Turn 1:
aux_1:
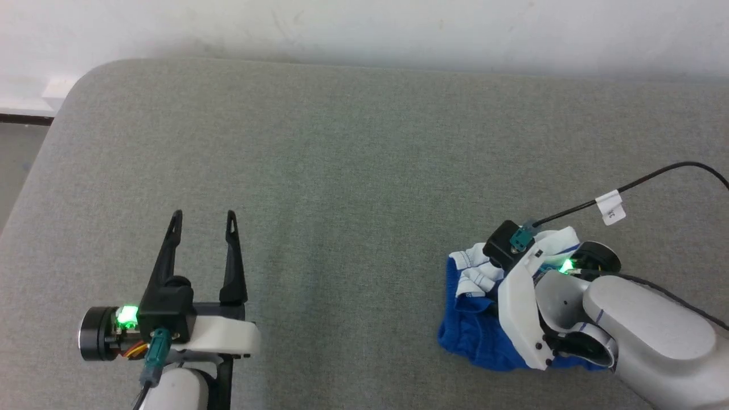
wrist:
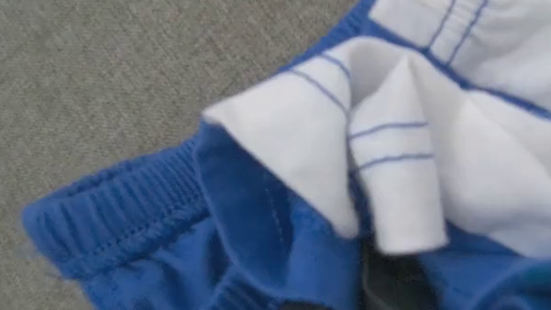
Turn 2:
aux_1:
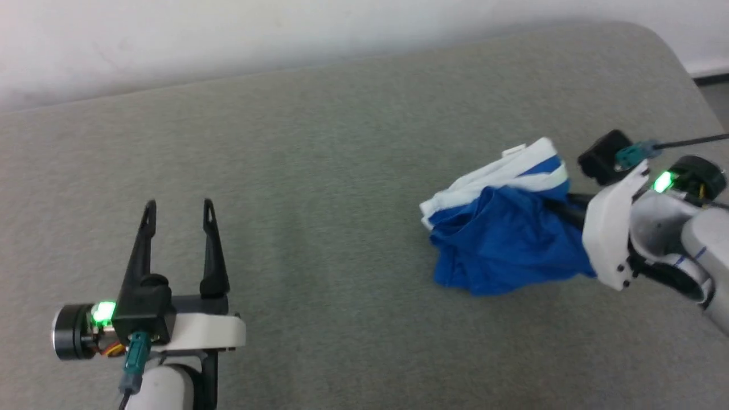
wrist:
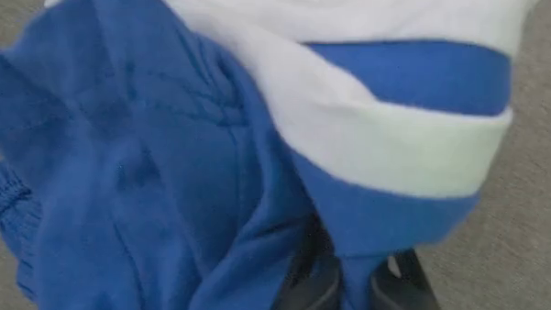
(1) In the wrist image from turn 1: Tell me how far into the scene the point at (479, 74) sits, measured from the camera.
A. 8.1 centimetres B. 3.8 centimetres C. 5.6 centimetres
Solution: A
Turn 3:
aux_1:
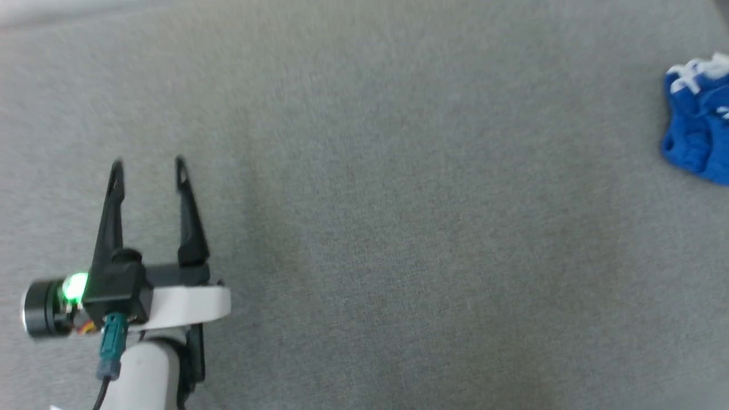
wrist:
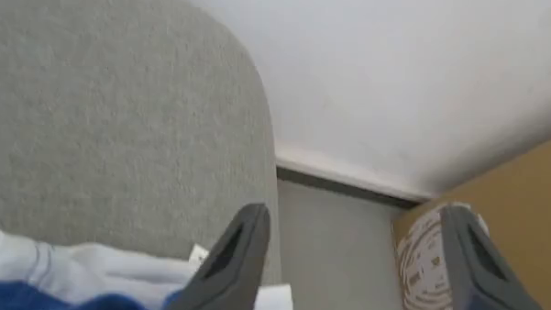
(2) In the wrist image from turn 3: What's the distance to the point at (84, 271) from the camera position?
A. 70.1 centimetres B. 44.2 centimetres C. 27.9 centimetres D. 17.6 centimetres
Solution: D
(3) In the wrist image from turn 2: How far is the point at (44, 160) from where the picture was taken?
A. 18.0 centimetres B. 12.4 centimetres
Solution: B
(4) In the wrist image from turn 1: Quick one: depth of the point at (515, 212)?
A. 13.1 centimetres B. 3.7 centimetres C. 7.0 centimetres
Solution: C
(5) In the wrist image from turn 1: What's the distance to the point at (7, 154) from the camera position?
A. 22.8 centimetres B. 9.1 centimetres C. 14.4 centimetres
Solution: C
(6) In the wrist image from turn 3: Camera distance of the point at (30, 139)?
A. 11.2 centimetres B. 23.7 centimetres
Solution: B
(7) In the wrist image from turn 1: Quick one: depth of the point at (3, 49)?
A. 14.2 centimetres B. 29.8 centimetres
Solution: A
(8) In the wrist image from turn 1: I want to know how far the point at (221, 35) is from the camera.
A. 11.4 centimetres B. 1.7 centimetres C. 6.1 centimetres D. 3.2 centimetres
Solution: A
